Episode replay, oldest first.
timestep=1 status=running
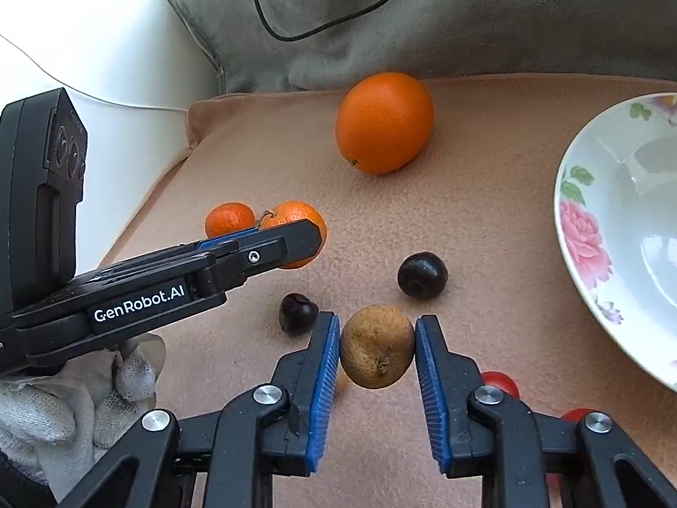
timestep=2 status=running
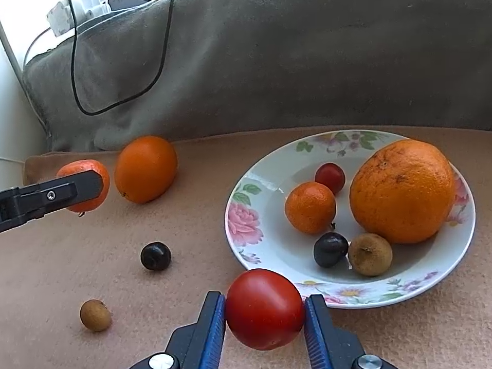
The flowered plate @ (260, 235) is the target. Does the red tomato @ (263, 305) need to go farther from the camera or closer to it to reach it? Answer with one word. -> farther
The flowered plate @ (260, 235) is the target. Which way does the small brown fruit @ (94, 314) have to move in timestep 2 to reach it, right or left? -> right
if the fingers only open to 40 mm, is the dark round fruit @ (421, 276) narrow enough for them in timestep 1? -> yes
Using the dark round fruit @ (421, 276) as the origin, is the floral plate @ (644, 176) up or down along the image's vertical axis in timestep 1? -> up
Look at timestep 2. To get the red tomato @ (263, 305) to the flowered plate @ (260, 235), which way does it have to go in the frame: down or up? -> up
